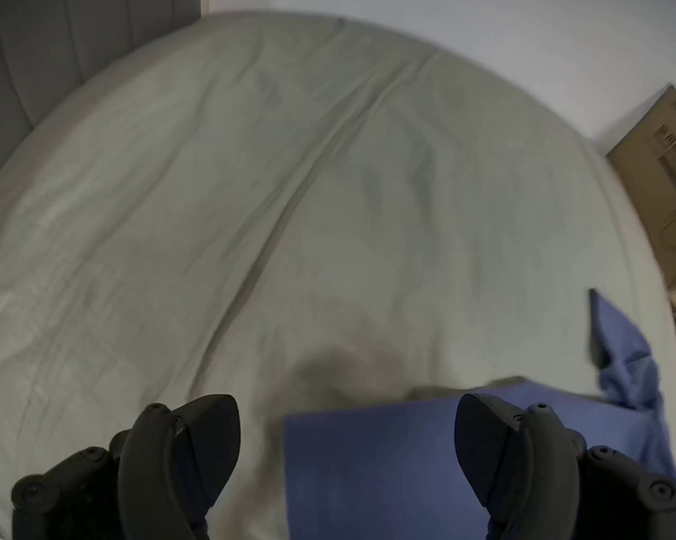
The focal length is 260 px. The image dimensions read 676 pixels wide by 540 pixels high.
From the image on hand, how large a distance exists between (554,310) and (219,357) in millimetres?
248

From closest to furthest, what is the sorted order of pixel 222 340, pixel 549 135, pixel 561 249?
pixel 222 340 < pixel 561 249 < pixel 549 135

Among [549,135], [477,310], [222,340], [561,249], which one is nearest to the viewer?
[222,340]

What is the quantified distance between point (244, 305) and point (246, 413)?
0.055 meters

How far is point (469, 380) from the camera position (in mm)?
133

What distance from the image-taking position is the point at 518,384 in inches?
5.37

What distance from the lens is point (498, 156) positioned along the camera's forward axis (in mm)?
252

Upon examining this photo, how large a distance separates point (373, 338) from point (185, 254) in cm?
11.7

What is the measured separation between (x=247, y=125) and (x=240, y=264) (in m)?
0.132

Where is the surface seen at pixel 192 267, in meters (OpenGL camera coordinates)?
(-0.082, 0.002, -0.135)

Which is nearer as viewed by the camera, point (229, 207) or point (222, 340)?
point (222, 340)

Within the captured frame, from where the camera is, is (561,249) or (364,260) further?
(561,249)

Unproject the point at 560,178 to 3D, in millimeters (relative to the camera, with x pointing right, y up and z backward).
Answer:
(329, 143, -283)

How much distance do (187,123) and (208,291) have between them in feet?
0.549

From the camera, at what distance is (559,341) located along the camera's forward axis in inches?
6.22

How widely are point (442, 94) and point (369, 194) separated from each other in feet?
0.842

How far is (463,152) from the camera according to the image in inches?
9.22

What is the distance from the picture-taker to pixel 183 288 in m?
0.129

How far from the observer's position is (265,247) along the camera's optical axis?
0.485 feet

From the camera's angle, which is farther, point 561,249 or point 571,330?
point 561,249

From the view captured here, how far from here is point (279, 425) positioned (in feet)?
0.355

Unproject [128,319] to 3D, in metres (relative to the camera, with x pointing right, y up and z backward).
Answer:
(-0.117, -0.026, -0.115)

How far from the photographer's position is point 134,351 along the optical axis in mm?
109
